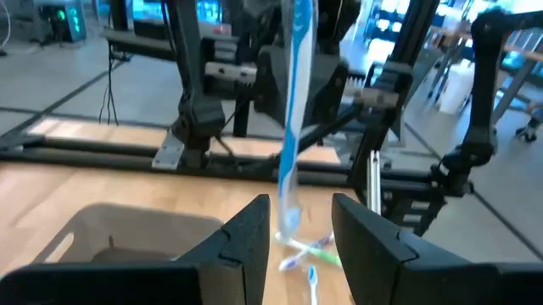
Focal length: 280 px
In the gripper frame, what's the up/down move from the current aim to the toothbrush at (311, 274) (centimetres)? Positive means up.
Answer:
-25.5
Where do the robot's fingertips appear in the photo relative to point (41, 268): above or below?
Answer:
above
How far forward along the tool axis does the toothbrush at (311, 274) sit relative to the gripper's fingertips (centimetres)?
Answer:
23.2
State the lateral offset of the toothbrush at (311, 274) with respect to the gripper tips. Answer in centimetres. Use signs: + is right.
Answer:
4.7
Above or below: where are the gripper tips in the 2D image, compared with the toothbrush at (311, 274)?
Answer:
above
